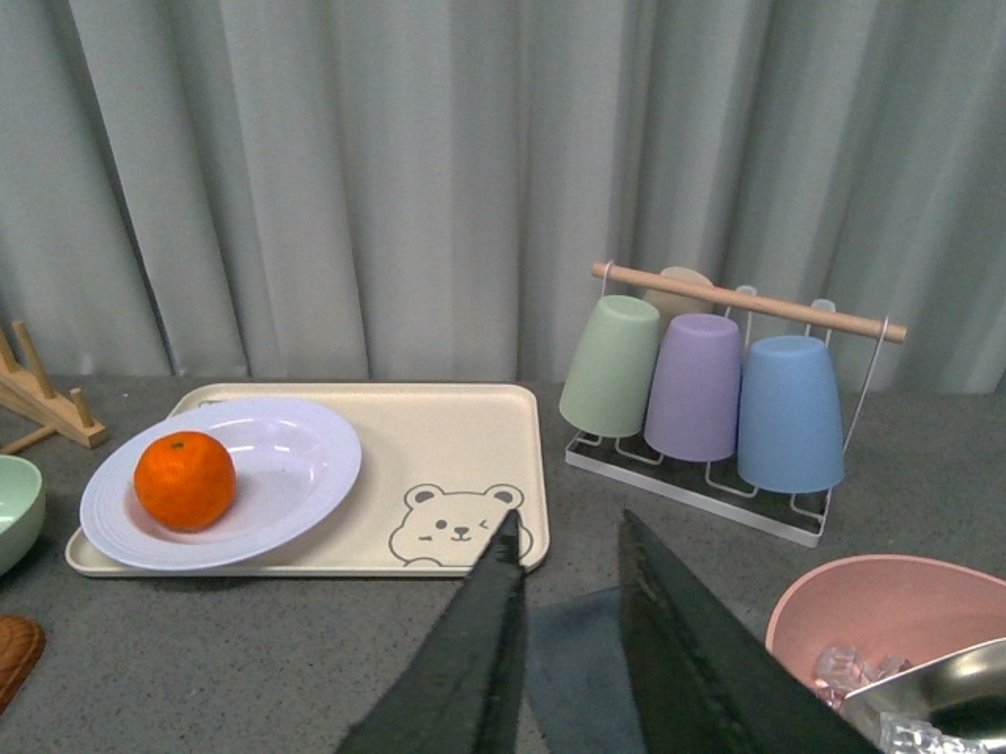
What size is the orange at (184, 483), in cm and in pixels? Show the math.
Physical span ≈ 8.1 cm
Edges: (184, 431), (184, 530)
Span in pixels = 530 − 431 = 99 px
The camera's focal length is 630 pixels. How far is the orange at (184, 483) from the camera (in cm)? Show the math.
Depth = focal length × physical span ÷ span in pixels = 630 × 8.1 ÷ 99 = 51.5 cm
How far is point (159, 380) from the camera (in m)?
0.750
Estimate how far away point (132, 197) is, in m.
0.619
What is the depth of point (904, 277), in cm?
67.5
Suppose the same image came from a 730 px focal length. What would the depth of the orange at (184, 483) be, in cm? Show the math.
Depth = focal length × physical span ÷ span in pixels = 730 × 8.1 ÷ 99 = 59.7 cm
